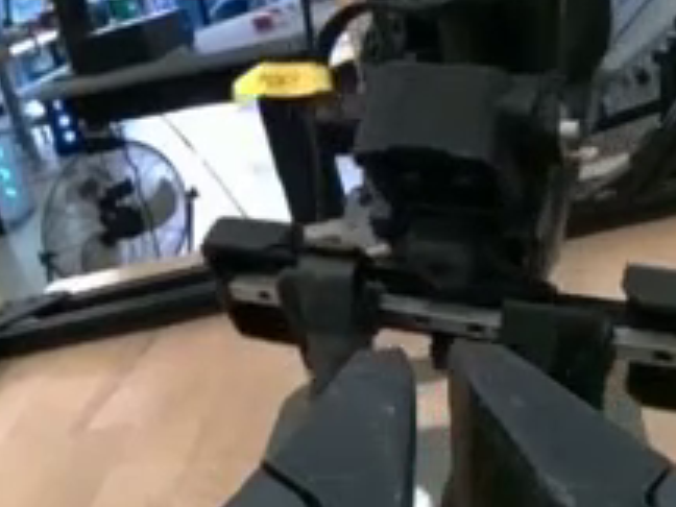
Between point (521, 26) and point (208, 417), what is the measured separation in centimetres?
35.0

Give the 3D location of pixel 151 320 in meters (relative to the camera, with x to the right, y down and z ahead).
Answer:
(-0.144, 0.051, 0.786)

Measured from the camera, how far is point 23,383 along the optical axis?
745 millimetres

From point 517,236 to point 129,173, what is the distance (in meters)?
3.225

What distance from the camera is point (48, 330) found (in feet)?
2.617

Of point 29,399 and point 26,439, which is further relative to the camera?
point 29,399

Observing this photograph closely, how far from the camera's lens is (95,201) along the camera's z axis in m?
3.468

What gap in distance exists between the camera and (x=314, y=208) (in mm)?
1160

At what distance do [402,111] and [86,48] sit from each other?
104.0cm

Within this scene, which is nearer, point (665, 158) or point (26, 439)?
point (26, 439)

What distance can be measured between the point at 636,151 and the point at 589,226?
0.064 m

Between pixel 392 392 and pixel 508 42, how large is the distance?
27.3 cm

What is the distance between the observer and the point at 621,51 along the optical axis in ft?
3.185

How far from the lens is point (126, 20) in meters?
1.326

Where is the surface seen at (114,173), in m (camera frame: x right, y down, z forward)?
(-0.774, -0.280, 3.488)

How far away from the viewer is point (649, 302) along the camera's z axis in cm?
29.9

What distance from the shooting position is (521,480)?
0.080 m

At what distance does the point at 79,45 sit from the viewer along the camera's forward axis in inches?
49.63

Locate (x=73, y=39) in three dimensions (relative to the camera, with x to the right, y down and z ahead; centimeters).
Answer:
(-33.2, -27.0, 125.2)

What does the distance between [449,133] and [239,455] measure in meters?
0.305
